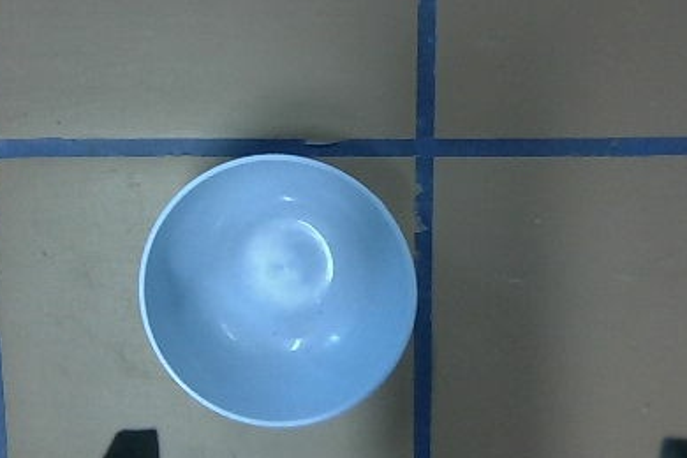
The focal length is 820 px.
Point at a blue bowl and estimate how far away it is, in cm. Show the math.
Position in the image: (279, 284)
Edges: (140, 290), (416, 290)
Size in pixels = 416 − 140 = 276 px
Physical size ≈ 13.7 cm
Distance = focal length × physical size ÷ size in pixels = 820 × 13.7 ÷ 276 = 40.7 cm
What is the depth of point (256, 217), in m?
0.440
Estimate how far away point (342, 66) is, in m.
0.439
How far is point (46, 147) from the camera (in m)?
0.447
